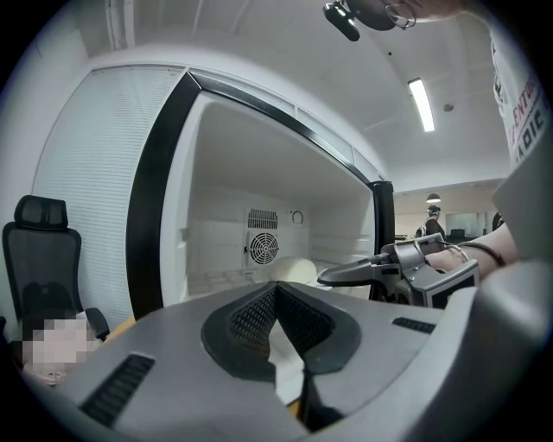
Q: Can you tell how far the fan grille at pixel [261, 246] is from the camera?
A) 12.5 inches
B) 19.3 inches
C) 29.9 inches
A: A
Q: So how far away from us is the surface at [371, 124] in this picture?
A) 244.9 inches
B) 158.1 inches
C) 102.0 inches
D) 65.8 inches
A: D
Q: depth check: the surface at [224, 142] vs the surface at [242, 186], which is farther
A) the surface at [224, 142]
B) the surface at [242, 186]
A: B
Q: Is the gap between the camera and the surface at [373, 140] smaller than 62 inches?
A) Yes
B) No
A: B
